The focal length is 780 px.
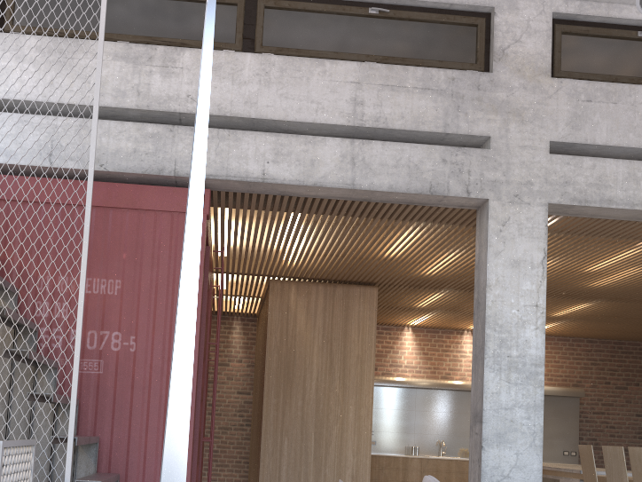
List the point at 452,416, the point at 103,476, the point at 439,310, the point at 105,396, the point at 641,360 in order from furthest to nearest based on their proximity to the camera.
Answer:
the point at 641,360
the point at 452,416
the point at 439,310
the point at 105,396
the point at 103,476

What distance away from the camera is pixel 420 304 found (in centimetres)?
1223

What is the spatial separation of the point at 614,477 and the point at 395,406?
22.8 ft

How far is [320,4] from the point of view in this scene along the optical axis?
7.29 metres

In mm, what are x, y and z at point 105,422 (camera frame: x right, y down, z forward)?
(-1791, 1494, 6226)

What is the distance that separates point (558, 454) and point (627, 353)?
2.51 m

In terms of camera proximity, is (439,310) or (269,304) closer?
(269,304)

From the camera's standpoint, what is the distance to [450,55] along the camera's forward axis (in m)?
7.37

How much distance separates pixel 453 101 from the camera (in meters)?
7.15

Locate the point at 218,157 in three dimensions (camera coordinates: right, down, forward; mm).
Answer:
(-876, -700, 6767)

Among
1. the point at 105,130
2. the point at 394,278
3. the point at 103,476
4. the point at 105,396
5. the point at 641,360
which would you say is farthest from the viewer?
the point at 641,360

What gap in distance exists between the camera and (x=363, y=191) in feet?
22.6

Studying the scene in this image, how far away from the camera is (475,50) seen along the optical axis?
24.3 ft

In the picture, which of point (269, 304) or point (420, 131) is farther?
point (269, 304)

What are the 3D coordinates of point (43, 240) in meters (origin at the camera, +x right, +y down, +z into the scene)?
(-2.34, -0.01, 6.53)

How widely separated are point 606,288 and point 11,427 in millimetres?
7704

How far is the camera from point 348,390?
33.9ft

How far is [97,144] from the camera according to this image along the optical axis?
21.9 ft

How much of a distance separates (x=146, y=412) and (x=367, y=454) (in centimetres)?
459

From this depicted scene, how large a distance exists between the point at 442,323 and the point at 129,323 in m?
8.62

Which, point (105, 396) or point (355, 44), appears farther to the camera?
point (355, 44)

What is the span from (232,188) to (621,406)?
1085 cm

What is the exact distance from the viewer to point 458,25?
744 cm
